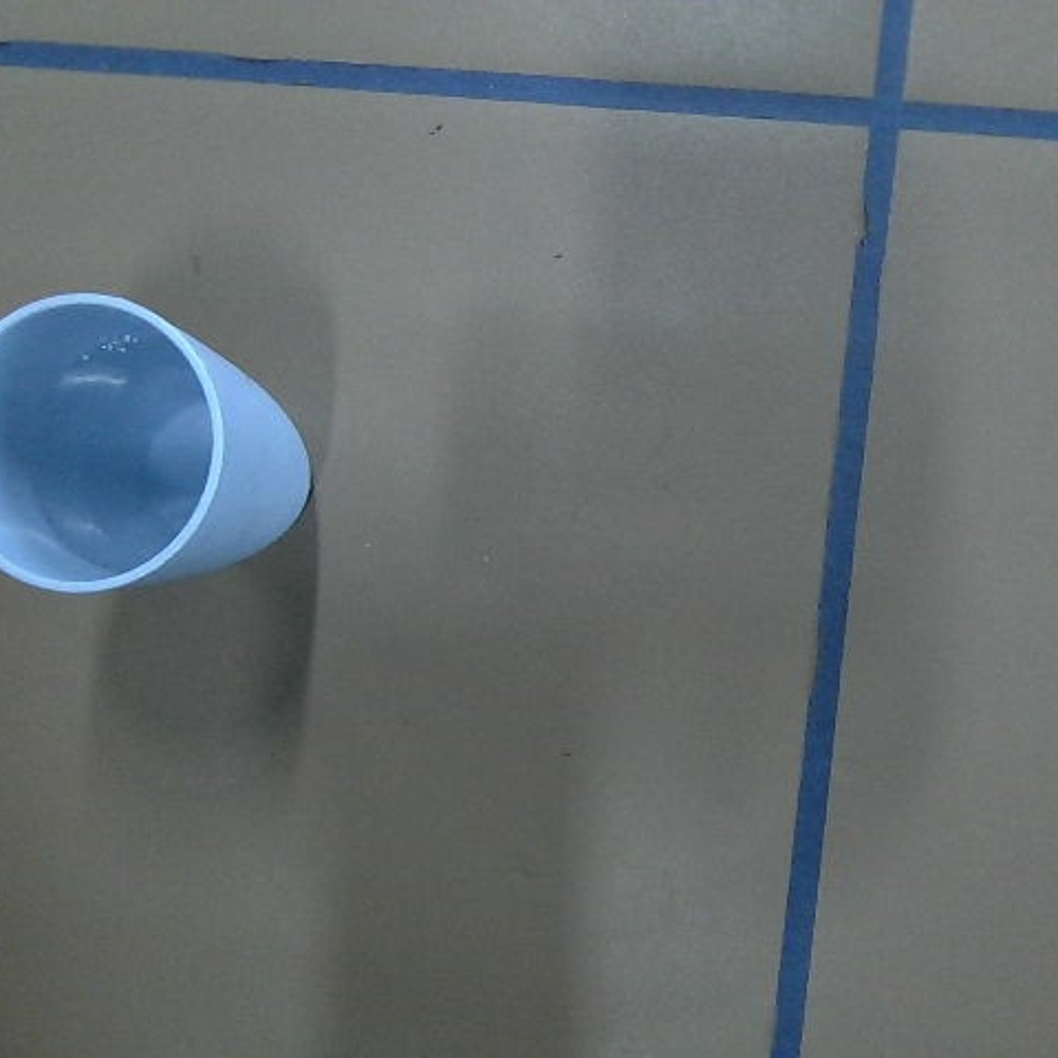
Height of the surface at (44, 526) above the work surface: 3 in
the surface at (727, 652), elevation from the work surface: 0 in
